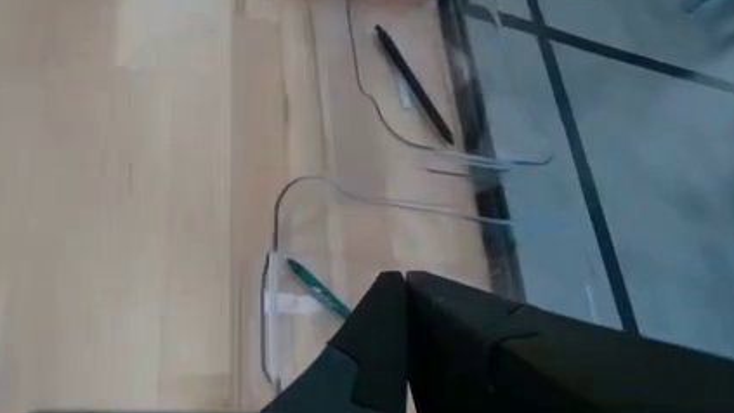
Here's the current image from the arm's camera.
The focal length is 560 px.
1. What depth would a depth sensor at the camera report for the spot at pixel 630,313?
A. 915 mm
B. 1824 mm
B. 1824 mm
2. Answer this for the image: the spot at pixel 238,11 closer to the camera than the spot at pixel 677,269?
A. No
B. Yes
B. Yes
3. I want the one farther from the camera, the spot at pixel 285,202 or the spot at pixel 490,255.
A. the spot at pixel 285,202
B. the spot at pixel 490,255
B. the spot at pixel 490,255
4. The spot at pixel 226,235 is how far from the spot at pixel 639,228?
A. 1120 mm
B. 1922 mm
C. 653 mm
D. 380 mm
B. 1922 mm
5. Compare the spot at pixel 226,235 with the spot at pixel 639,228: which one is closer to the camera?
A. the spot at pixel 639,228
B. the spot at pixel 226,235
B. the spot at pixel 226,235
6. Estimate the real-world distance between the spot at pixel 285,202 and the spot at pixel 490,255.
A. 202 mm
B. 54 mm
C. 390 mm
D. 104 mm
A. 202 mm
7. The spot at pixel 630,313 and the spot at pixel 677,269: distance?
A. 358 mm
B. 536 mm
A. 358 mm
